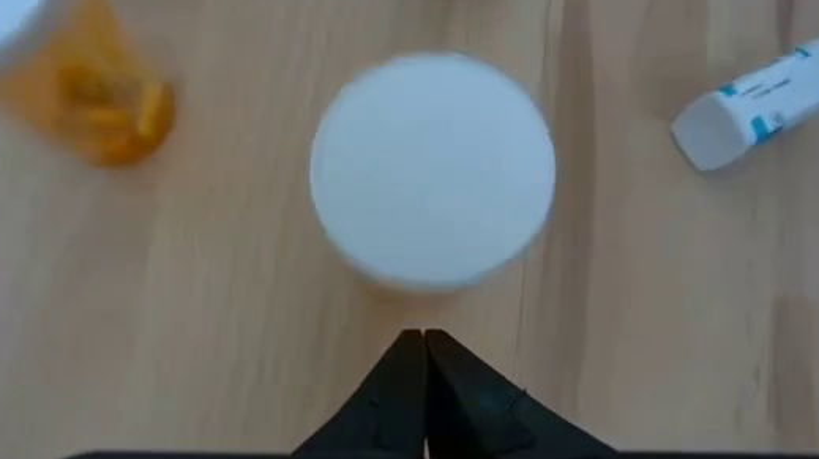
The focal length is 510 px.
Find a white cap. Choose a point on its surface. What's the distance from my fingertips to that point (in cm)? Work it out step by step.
Where the fingertips would meet: at (429, 359), depth ≈ 11.0 cm
White cap: at (433, 149), depth ≈ 9.2 cm
Forward = object depth − fingertip depth = 9.2 − 11.0 = -1.8 cm
Right of the fingertips ≈ -0.1 cm
Down from the fingertips ≈ -4.1 cm
Distance = √(forward² + right² + down²) = √((-1.8)² + (-0.1)² + (-4.1)²) = 4.5 cm
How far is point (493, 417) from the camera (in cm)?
6.8
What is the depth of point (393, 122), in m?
0.092
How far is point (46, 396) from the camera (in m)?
0.149
